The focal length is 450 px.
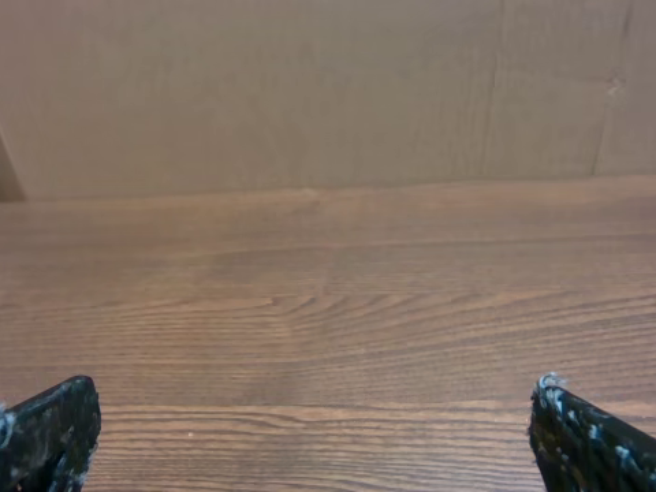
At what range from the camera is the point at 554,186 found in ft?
1.882

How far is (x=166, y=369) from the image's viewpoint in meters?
0.337

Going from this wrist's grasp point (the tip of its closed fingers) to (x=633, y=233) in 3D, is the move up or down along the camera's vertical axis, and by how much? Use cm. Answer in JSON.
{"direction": "up", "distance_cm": 4.7}

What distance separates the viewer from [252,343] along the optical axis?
355 mm

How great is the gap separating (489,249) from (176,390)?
1.053 feet

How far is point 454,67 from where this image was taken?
541 mm

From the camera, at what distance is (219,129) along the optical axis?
588 mm

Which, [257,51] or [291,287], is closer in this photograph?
[291,287]

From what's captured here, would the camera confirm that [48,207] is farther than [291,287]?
Yes

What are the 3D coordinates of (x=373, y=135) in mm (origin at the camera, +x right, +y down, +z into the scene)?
(60, -144, 584)

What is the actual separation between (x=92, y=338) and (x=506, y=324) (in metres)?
0.343

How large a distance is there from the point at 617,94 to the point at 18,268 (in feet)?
2.418

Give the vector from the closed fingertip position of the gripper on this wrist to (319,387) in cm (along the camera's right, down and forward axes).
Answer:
(-0.4, 6.6, 21.7)

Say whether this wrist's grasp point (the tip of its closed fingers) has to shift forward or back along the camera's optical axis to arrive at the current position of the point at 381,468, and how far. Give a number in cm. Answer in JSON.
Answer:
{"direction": "forward", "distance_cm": 16.2}

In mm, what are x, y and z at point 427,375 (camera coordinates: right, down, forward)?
(70, 91, 314)

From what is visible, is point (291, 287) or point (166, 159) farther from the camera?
point (166, 159)

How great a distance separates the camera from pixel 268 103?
1.869 ft

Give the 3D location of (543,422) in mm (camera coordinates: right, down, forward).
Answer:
(44, 36, 91)

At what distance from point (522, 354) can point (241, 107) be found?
17.31 inches

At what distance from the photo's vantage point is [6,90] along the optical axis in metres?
0.576

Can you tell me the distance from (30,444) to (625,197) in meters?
0.620

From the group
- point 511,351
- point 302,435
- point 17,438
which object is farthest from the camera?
point 511,351

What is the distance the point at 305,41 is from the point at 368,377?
0.408 metres

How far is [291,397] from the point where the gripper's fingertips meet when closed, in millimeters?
224

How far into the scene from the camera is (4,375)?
0.343 m

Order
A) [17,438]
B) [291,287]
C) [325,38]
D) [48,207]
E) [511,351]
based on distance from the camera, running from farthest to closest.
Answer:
[48,207] > [325,38] > [291,287] > [511,351] > [17,438]

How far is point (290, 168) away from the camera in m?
0.609
